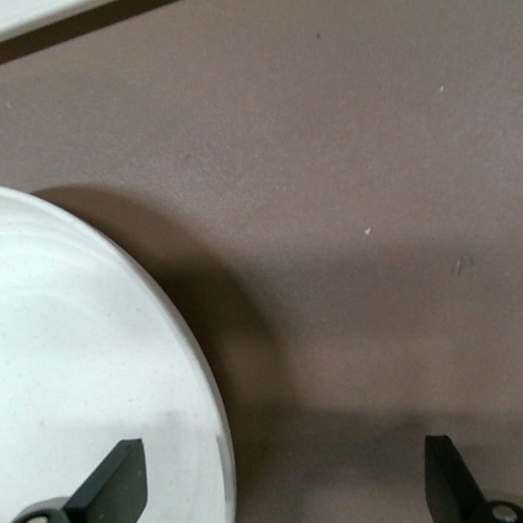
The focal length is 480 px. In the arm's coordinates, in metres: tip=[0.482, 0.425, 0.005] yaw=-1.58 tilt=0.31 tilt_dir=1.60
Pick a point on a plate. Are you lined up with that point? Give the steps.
Plate: at (59, 356)
Where the gripper would land: (294, 435)
Error right in the image ~ -0.095 m
Error up in the image ~ 0.025 m
Image right, in the arm's axes = (cos(yaw), sin(yaw)) = (cos(-1.58), sin(-1.58)) = (-0.009, -1.000)
Image up, in the arm's axes = (-sin(yaw), cos(yaw)) = (1.000, -0.009)
Move = error right * image right + error up * image up = -0.095 * (-0.009, -1.000) + 0.025 * (1.000, -0.009) = (0.026, 0.095) m
New position = tip + move = (0.482, 0.425) + (0.026, 0.095) = (0.508, 0.520) m
Length of the move = sqrt(0.026**2 + 0.095**2) = 0.098 m
Lined up (within 0.02 m)? 0.098 >= 0.02, so no
